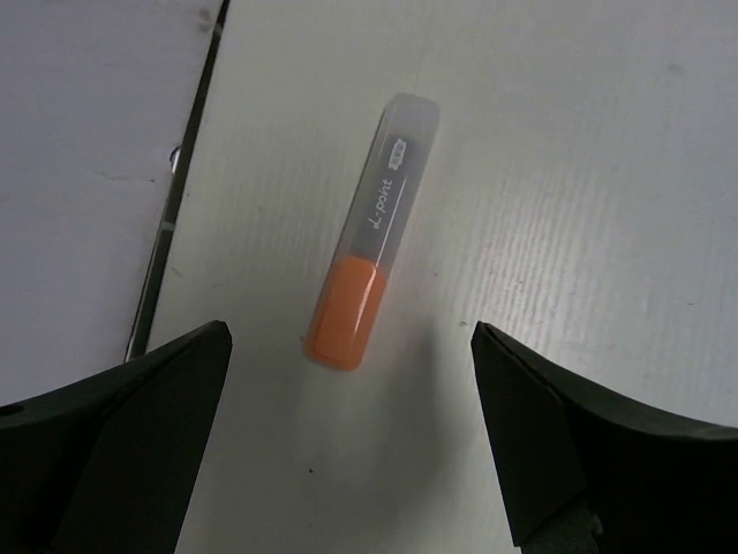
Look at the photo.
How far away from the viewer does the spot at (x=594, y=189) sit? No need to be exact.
19 cm
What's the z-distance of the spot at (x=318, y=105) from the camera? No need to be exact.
20 cm
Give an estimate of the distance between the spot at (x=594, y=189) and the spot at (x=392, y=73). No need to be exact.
10 cm
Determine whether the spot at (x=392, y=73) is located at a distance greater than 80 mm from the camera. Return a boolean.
true
